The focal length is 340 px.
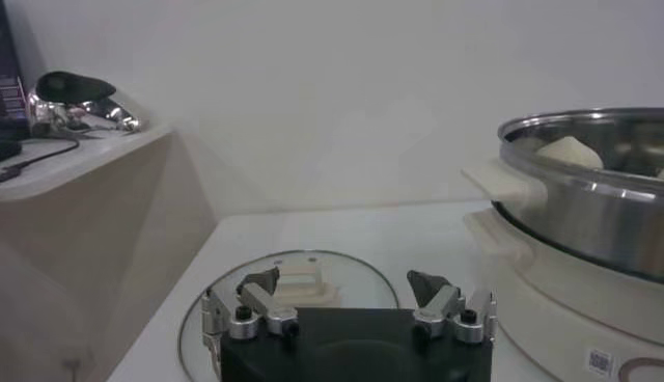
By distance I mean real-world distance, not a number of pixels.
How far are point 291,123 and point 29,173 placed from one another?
406 mm

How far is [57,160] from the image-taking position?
1.512 ft

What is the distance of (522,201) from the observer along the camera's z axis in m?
0.291

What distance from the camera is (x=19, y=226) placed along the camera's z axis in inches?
31.35

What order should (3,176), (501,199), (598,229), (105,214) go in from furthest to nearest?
(105,214) > (3,176) > (501,199) > (598,229)

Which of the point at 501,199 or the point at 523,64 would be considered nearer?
the point at 501,199

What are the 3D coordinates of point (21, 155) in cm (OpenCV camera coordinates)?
(-46.7, -5.5, 50.5)

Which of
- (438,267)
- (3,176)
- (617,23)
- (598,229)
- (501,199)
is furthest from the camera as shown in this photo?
(617,23)

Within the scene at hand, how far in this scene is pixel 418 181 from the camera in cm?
70.7

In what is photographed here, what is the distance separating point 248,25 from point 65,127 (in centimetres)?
37.5

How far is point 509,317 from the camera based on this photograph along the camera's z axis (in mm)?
372

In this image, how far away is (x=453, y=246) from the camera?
55.9 cm

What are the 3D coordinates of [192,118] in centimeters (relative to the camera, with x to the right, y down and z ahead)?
(-28.3, -14.7, 68.2)

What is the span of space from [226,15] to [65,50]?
1.062 ft

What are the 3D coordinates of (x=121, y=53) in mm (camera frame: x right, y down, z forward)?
(-401, -262, 640)

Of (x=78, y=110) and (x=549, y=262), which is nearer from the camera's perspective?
(x=549, y=262)

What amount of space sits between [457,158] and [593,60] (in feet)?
0.925

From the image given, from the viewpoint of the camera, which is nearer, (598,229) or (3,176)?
(598,229)

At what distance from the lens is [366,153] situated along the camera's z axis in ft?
2.265

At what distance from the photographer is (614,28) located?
0.573 m

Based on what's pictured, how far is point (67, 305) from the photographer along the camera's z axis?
2.903ft

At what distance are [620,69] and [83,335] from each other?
4.527 feet

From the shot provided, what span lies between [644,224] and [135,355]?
1.703 feet
